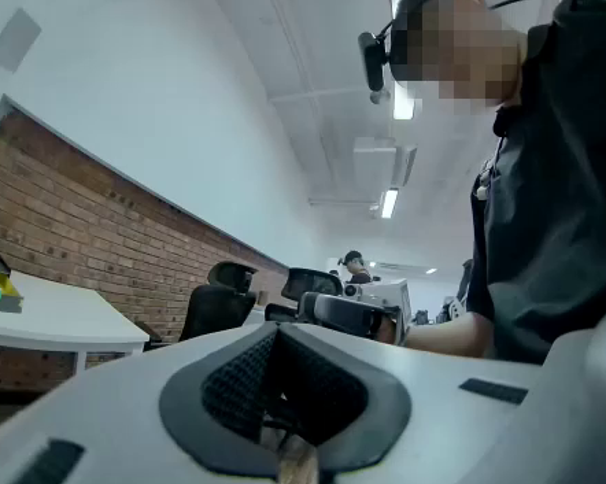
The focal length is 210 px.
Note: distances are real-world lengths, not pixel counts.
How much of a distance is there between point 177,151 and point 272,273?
7.563 feet

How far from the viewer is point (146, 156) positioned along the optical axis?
942mm

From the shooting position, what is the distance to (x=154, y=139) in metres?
0.964

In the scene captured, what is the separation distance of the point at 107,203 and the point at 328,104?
245.5cm

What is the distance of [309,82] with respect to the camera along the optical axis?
6.322 feet

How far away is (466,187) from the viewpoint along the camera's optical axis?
10.617ft

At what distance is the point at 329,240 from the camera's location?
17.357 ft

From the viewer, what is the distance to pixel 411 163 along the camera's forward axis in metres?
2.582

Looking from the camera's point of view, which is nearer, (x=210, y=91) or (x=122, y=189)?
(x=122, y=189)

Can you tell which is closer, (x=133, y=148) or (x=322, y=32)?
(x=133, y=148)

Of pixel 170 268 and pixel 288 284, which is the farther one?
pixel 170 268

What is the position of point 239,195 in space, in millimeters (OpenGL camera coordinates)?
(-617, 452, -1909)

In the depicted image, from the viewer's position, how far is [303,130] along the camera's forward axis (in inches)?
105.43

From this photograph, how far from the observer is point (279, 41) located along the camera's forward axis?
147.8 centimetres

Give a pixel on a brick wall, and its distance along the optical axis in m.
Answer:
(98, 237), 0.844 m

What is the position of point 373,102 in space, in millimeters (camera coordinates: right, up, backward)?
(735, 1360, -1756)

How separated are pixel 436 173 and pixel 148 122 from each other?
3.874 m

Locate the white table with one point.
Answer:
(43,310)

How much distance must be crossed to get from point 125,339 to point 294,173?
120.89 inches
